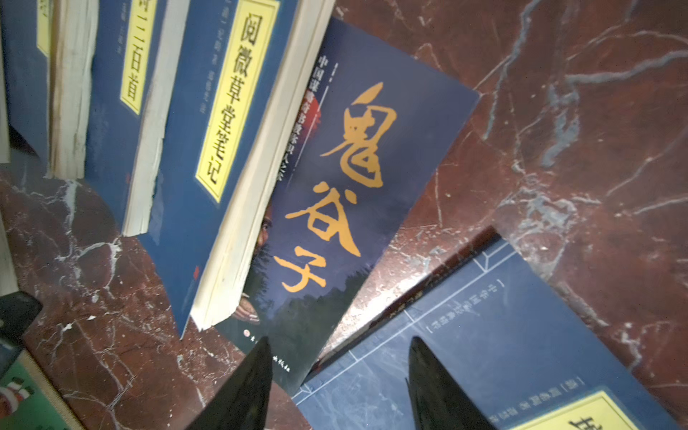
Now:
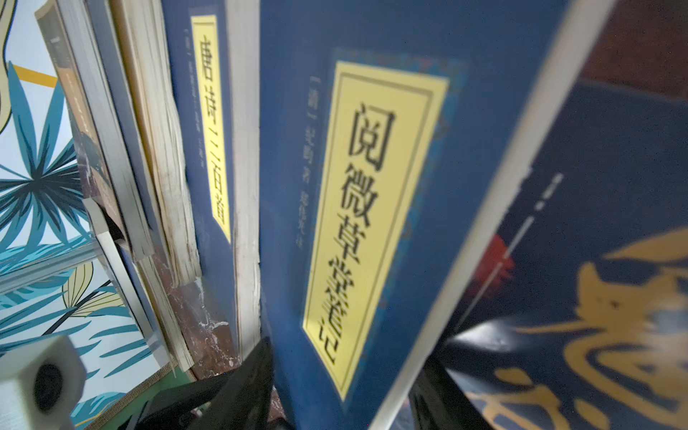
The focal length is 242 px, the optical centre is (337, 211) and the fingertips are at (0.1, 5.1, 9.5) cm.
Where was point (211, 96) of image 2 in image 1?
out of view
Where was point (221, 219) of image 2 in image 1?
[131, 97]
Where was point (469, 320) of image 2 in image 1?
[302, 156]
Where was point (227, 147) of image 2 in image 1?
[156, 30]
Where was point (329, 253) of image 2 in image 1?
[222, 105]
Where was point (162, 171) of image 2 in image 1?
[67, 47]
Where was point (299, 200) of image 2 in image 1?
[207, 78]
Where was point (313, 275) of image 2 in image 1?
[210, 127]
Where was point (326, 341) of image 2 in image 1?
[213, 171]
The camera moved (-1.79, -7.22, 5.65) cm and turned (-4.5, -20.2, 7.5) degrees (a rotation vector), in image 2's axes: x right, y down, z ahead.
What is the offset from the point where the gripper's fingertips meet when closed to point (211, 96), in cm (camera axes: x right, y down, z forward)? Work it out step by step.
Same point in image 1: out of view, so can't triangulate
Depth ≈ 10.3 cm
Right of the camera ≈ -5.4 cm
Down from the camera ≈ -4.6 cm
Offset = (right, down, depth) − fingertips = (-5.4, -4.6, 10.3) − (0.1, 5.1, 9.5) = (-5.5, -9.7, 0.8) cm
Would the fingertips close on that exact spot? no
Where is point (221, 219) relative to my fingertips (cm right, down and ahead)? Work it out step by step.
Same point in image 1: (131, 97)
Lens distortion: small, but non-square pixels can throw off triangulation
Depth ≈ 13.2 cm
Right of the camera = (x − centre x) × depth / focal length = (221 − 337) × 13.2 / 242 = -6.3 cm
Down from the camera = (y − centre y) × depth / focal length = (219 − 211) × 13.2 / 242 = 0.4 cm
Offset = (right, down, depth) − fingertips = (-6.3, 0.4, 13.2) − (0.1, 5.1, 9.5) = (-6.4, -4.7, 3.7) cm
Would the fingertips close on that exact spot? no
